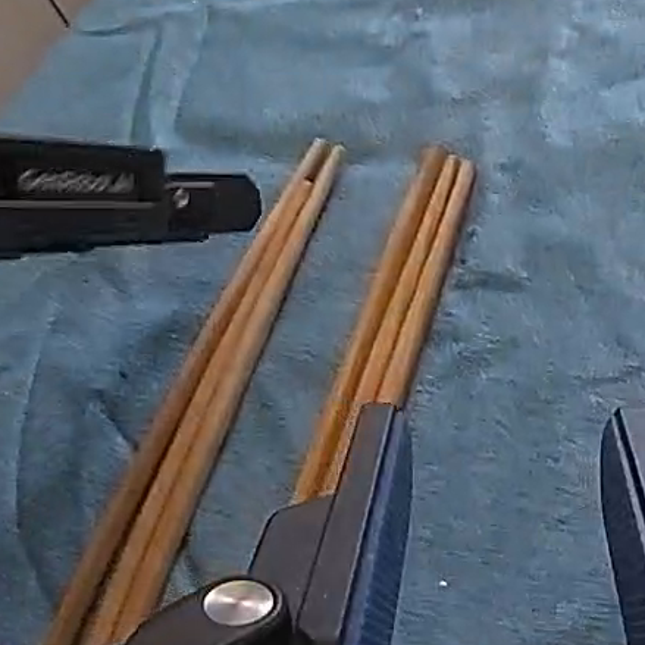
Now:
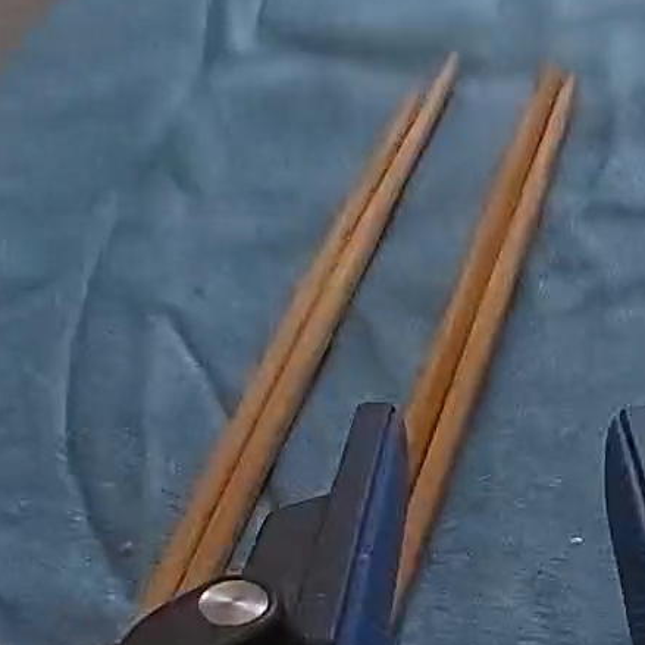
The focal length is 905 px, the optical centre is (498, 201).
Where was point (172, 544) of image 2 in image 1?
[107, 602]
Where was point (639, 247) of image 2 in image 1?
[506, 311]
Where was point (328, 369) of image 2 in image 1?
[234, 440]
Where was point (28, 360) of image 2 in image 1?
out of view
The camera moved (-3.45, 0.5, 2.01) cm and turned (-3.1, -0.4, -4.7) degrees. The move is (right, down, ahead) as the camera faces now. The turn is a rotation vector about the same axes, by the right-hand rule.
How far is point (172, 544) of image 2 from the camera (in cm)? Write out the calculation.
In image 1: (107, 602)
Lens distortion: too large to triangulate
Estimated depth ~ 20.3 cm
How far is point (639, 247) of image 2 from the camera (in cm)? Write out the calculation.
In image 1: (506, 311)
Lens distortion: small
Corrected for the turn = (506, 311) rotated by (3.1, 0.4, 4.7) degrees = (505, 262)
Disparity in x = 505 - 639 = -134 px
Pixels from centre = 505 - 498 = 7 px
Depth = (focal length * move right - pixels from centre * move ahead) / disparity = (905 * (-3.45) - 7 * 2.01) / (-134) = (-3122.25 - 14.07) / (-134) = -3136.32 / (-134) = 23.4 cm
